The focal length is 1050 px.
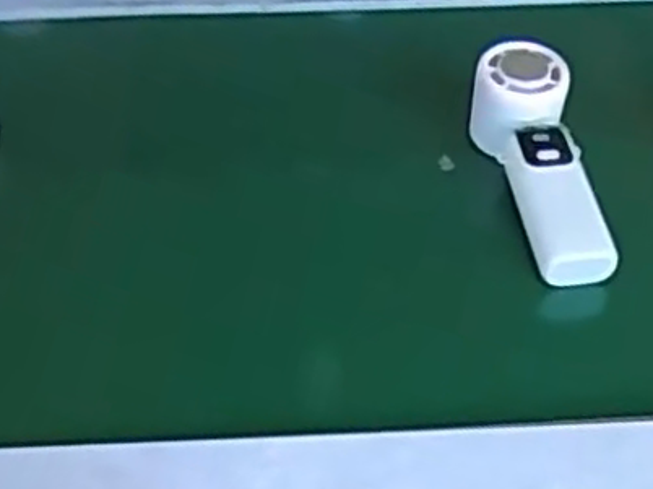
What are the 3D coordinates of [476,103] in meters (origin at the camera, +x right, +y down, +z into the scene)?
(0.093, -0.087, 0.643)

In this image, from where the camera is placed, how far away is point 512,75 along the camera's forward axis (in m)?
0.633

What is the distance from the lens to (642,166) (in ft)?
3.124

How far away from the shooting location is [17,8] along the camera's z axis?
0.777m

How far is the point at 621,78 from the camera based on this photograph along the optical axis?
941 mm

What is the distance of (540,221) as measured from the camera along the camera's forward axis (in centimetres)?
58.0

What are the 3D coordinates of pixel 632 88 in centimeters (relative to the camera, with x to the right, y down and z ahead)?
(27.8, -14.1, 94.2)

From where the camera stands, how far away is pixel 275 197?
29.34 inches

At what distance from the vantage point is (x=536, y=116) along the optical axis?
62.6 cm

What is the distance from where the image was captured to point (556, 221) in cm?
58.0

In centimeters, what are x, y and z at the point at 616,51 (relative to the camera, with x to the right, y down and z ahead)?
(26.2, -17.4, 93.7)

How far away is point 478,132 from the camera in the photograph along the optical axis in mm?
651
